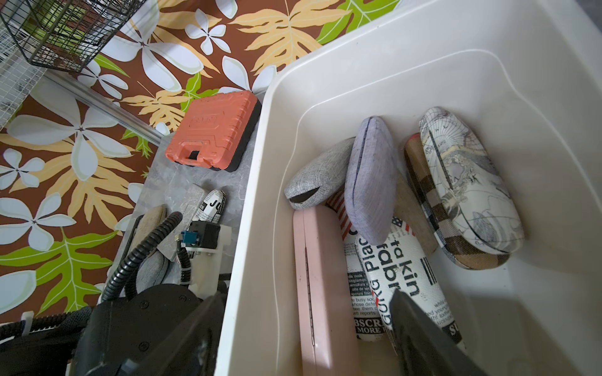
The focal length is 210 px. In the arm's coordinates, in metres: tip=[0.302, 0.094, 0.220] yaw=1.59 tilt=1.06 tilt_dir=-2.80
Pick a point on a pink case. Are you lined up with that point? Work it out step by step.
Pink case: at (329, 341)
Where the gripper would land if lowered vertically: (378, 312)
Gap right in the picture ≈ -0.030 m
Gap up in the picture ≈ -0.021 m
Picture right, in the arm's axes = (cos(yaw), sin(yaw)) = (cos(1.59), sin(1.59)) = (-0.019, 1.000)
Picture up, in the arm's axes = (-sin(yaw), cos(yaw)) = (-1.000, -0.019)
Move = gap right · picture right + gap up · picture up = -0.030 · (-0.019, 1.000) + (-0.021) · (-1.000, -0.019) = (0.022, -0.030) m
Target = tip + move = (0.302, 0.094) + (0.022, -0.030) = (0.324, 0.064) m
Length of the move = √(0.022² + (-0.030)²) = 0.037 m
Lined up (within 0.02 m)? 0.037 ≥ 0.02, so no
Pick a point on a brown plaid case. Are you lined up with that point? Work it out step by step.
Brown plaid case: at (471, 259)
Where the gripper would land if lowered vertically: (378, 312)
Gap right in the picture ≈ 0.092 m
Gap up in the picture ≈ 0.040 m
Picture right, in the arm's axes = (cos(yaw), sin(yaw)) = (cos(1.59), sin(1.59)) = (-0.019, 1.000)
Picture up, in the arm's axes = (-sin(yaw), cos(yaw)) = (-1.000, -0.019)
Move = gap right · picture right + gap up · picture up = 0.092 · (-0.019, 1.000) + 0.040 · (-1.000, -0.019) = (-0.042, 0.091) m
Target = tip + move = (0.302, 0.094) + (-0.042, 0.091) = (0.260, 0.185) m
Length of the move = √((-0.042)² + 0.091²) = 0.100 m
Lined up (within 0.02 m)? 0.100 ≥ 0.02, so no
